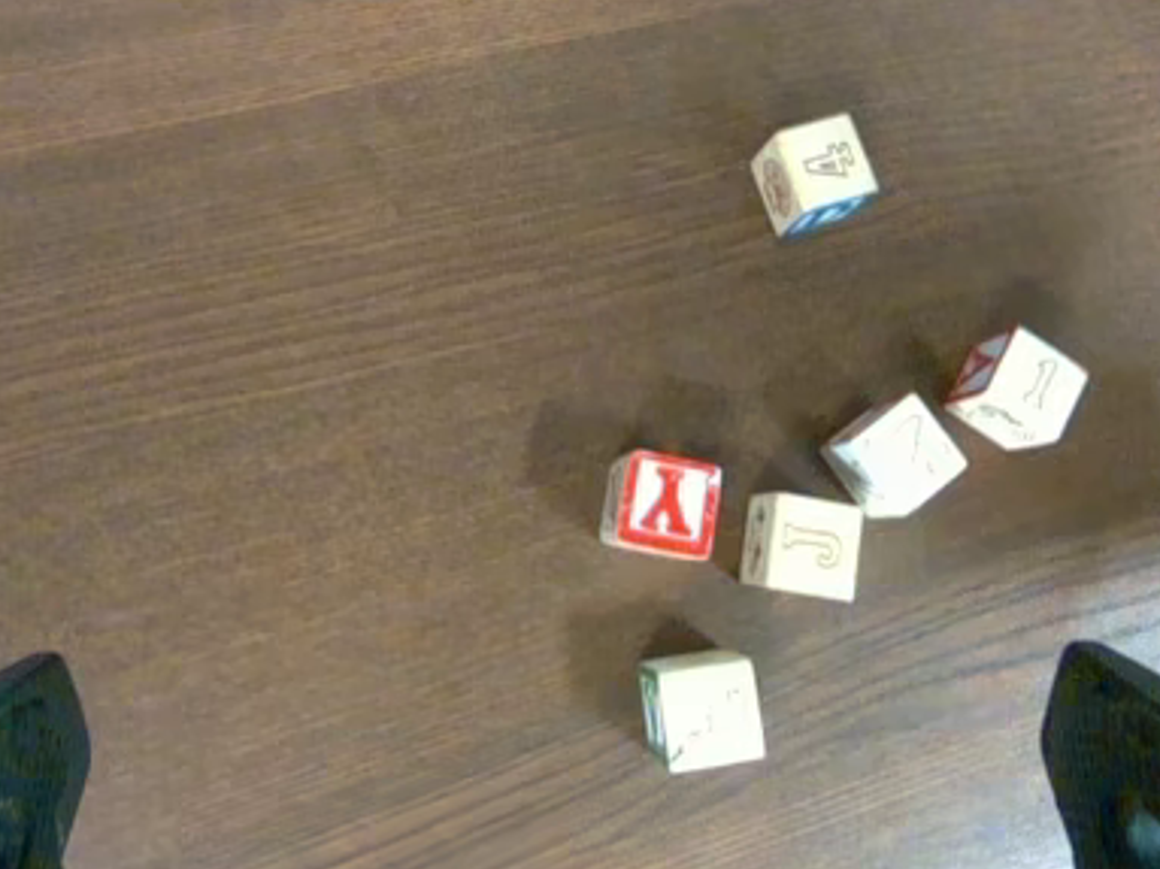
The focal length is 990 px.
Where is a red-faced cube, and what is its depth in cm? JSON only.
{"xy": [661, 504], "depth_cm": 31.2}
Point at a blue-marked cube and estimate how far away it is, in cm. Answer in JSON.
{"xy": [807, 168], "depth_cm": 34.4}
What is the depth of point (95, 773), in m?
0.302
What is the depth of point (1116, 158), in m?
0.400
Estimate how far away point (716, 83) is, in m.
0.381
